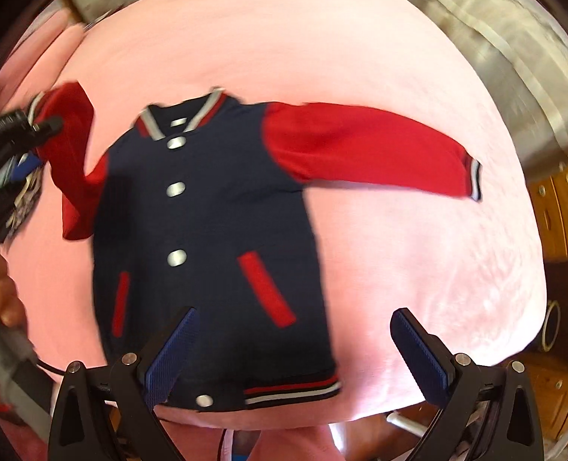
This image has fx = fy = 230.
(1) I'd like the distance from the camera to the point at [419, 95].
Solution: 28.8 centimeters
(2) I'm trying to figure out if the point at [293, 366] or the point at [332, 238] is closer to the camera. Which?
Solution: the point at [293, 366]
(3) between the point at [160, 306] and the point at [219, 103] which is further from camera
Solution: the point at [219, 103]
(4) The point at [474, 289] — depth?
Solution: 22.1 centimeters
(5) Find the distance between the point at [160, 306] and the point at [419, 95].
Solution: 48.3 centimeters
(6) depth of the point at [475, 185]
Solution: 24.0 centimeters
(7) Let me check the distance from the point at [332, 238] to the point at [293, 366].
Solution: 14.0 centimeters
